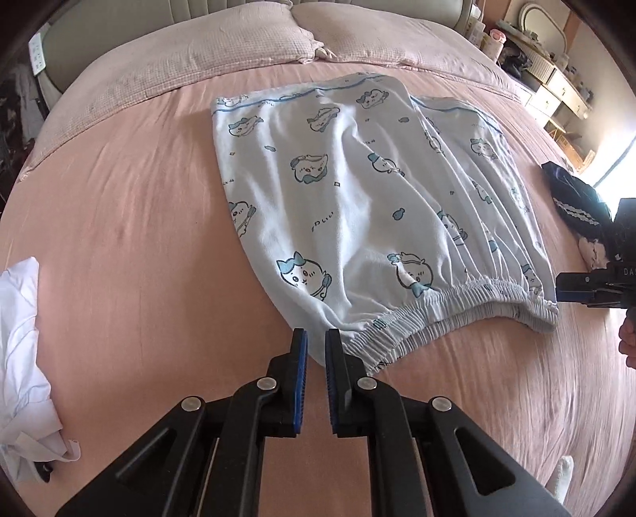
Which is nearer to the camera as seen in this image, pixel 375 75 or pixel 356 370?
pixel 356 370

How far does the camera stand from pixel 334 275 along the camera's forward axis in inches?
6.06

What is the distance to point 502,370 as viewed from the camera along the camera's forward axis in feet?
0.47

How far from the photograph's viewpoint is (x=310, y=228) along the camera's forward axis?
16.8 cm

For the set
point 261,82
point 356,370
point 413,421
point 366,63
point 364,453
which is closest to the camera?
point 413,421

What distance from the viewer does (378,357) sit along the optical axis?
5.41 inches

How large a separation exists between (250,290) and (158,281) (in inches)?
2.85

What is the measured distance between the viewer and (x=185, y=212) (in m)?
0.18

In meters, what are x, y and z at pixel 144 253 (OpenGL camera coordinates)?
(-0.136, 0.014, -0.161)

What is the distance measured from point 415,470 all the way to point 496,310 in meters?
0.17

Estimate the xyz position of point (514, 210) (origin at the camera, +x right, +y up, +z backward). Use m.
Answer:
(0.217, 0.065, -0.194)

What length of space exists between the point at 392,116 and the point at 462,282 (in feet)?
0.60

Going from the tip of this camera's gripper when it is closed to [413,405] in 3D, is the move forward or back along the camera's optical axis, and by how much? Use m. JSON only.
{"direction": "back", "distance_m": 0.064}

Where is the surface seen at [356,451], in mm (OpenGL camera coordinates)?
(26, -111, -120)

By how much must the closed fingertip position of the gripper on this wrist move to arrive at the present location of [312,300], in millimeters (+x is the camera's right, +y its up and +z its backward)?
(-1, 17, -14)

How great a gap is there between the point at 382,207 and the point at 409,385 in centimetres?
13.0

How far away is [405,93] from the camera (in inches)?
8.47

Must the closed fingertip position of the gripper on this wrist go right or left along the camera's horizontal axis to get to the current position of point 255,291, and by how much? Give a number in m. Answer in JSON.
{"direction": "left", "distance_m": 0.038}

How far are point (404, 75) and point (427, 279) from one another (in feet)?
1.42

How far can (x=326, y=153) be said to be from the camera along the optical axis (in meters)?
0.19

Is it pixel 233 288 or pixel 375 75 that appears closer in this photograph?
pixel 233 288

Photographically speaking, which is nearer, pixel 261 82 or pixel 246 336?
pixel 246 336

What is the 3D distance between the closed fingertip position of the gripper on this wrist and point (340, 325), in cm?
1.8

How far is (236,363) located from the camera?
13.8 cm

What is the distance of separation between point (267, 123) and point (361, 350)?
0.726 ft

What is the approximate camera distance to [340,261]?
0.510ft

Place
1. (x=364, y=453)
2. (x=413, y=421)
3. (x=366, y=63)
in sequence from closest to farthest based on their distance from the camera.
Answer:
(x=413, y=421) < (x=364, y=453) < (x=366, y=63)
